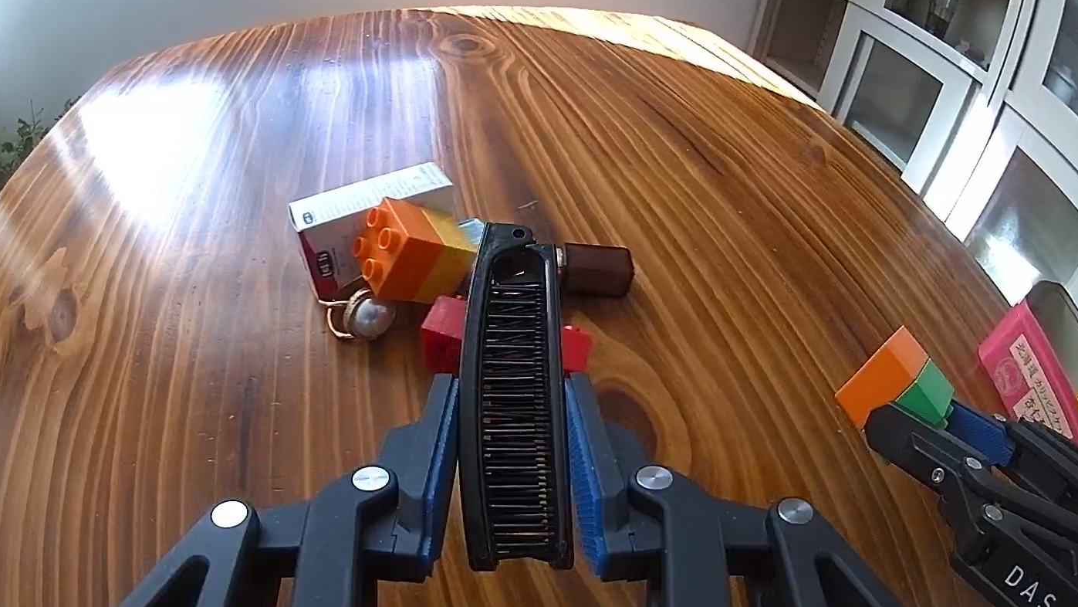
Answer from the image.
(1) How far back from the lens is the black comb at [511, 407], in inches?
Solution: I'd say 4.5in.
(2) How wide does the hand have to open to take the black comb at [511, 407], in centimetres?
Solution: About 2.6cm, judging by the image.
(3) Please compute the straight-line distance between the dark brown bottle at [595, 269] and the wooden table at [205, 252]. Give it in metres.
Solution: ~0.221m
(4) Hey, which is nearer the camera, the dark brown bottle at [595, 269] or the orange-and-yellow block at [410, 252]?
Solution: The orange-and-yellow block sits closer.
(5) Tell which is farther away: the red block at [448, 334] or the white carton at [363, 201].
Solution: It would be the white carton.
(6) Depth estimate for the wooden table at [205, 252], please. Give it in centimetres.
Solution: It's about 24.1cm away.
